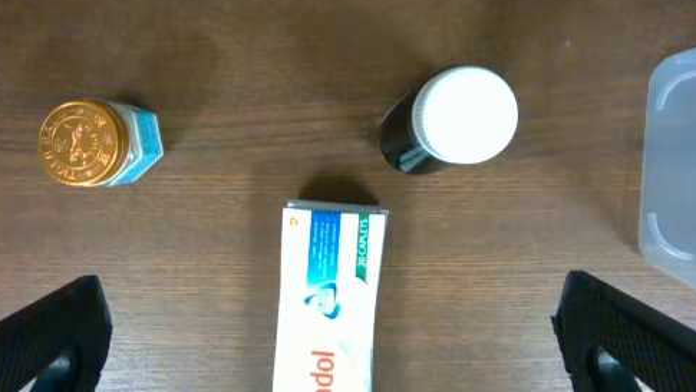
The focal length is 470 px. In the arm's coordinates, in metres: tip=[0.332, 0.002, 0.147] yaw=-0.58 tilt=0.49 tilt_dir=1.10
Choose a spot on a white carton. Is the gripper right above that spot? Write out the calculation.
White carton: at (330, 231)
Where the gripper would land: (350, 213)
Offset right in the image ≈ -0.008 m
Offset up in the image ≈ -0.009 m
Image right, in the arm's axes = (cos(yaw), sin(yaw)) = (cos(-0.58), sin(-0.58)) = (0.836, -0.548)
Image up, in the arm's axes = (-sin(yaw), cos(yaw)) = (0.548, 0.836)
Move = offset right × image right + offset up × image up = -0.008 × (0.836, -0.548) + (-0.009) × (0.548, 0.836) = (-0.012, -0.003) m
Goal = tip + move = (0.332, 0.002) + (-0.012, -0.003) = (0.320, -0.001) m
Distance to move = √((-0.012)² + (-0.003)²) = 0.012 m
Lined up (within 0.02 m)? 0.012 < 0.02, so yes
